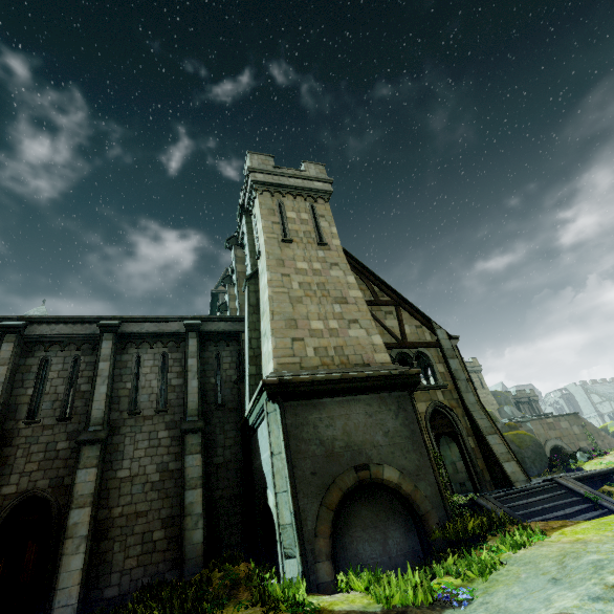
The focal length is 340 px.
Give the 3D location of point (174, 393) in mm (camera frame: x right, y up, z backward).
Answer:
(-5401, -3551, -13700)

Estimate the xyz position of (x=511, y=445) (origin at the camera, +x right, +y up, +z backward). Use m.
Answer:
(17.41, -11.81, -27.95)

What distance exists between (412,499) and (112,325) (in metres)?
12.6

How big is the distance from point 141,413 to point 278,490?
7.32 meters

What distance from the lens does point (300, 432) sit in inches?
360

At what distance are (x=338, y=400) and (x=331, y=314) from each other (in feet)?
11.5

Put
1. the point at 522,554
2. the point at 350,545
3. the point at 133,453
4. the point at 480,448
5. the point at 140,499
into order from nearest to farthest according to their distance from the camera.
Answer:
the point at 522,554
the point at 350,545
the point at 140,499
the point at 133,453
the point at 480,448

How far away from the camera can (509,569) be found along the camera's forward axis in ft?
20.3

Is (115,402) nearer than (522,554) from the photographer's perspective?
No

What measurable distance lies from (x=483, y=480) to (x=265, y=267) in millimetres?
12056

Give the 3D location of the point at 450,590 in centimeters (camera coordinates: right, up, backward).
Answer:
(262, -518, -597)

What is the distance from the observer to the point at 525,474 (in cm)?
1367

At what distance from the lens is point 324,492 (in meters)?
8.48

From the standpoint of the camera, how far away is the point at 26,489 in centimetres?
1071

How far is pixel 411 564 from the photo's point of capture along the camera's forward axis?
843cm

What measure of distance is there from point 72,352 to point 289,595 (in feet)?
39.5

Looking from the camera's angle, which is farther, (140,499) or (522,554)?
(140,499)

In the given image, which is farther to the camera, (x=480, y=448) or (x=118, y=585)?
(x=480, y=448)

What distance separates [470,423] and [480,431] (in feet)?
1.91

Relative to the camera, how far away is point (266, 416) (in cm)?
929

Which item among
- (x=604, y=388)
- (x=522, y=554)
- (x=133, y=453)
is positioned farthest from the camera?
(x=604, y=388)

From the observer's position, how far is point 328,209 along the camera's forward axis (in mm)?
16115

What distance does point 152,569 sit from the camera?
10.3 m
